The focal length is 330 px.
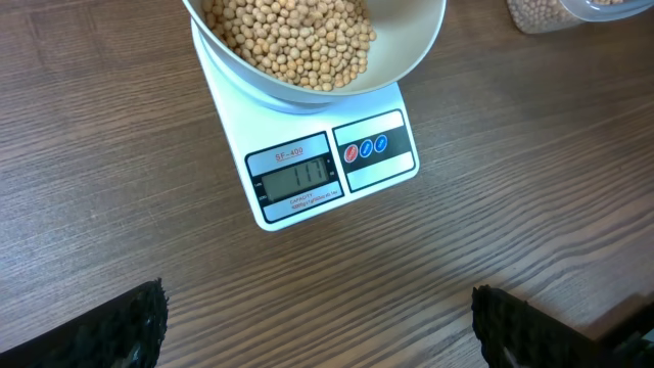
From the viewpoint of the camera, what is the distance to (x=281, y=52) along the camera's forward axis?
22.9 cm

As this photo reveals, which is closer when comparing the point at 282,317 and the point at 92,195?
the point at 92,195

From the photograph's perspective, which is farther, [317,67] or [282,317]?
[282,317]

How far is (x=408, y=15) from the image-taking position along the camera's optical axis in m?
0.234

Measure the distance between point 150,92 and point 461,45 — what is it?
0.966 ft

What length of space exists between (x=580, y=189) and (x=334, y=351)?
1.074 ft

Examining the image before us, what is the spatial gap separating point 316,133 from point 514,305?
7.93 inches

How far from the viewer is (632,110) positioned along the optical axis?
1.350 ft

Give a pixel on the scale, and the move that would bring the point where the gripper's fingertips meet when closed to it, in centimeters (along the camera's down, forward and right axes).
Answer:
[332,175], offset (-4.1, 17.3, 0.4)

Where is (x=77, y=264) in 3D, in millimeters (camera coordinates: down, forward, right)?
(54, 225, -172)

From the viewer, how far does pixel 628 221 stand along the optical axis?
0.393 m

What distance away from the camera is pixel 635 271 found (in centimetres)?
38.9

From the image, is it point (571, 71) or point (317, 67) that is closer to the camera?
point (317, 67)

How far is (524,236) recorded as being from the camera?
343mm

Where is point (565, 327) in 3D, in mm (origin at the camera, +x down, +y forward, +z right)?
(30, 69, 50)

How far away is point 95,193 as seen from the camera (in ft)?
0.760

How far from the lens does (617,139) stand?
1.310 feet

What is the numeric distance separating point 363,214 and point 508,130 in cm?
18.9
